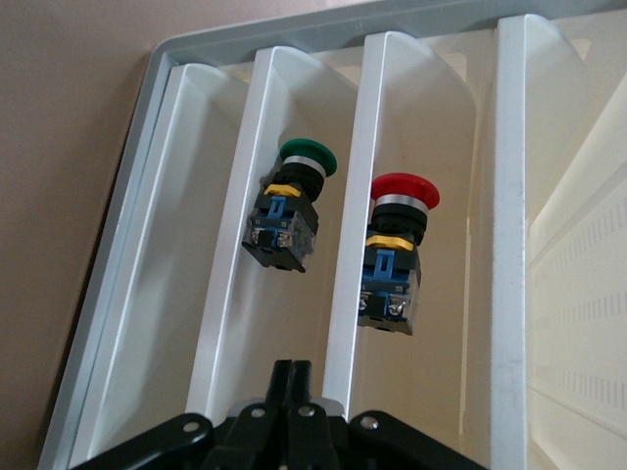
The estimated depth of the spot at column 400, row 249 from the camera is 7.1 in.
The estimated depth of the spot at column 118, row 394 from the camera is 8.3 in.
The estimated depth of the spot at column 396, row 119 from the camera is 10.3 in.
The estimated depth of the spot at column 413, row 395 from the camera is 16.2 in.
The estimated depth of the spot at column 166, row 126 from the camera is 9.2 in.
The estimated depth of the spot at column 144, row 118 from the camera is 9.1 in.
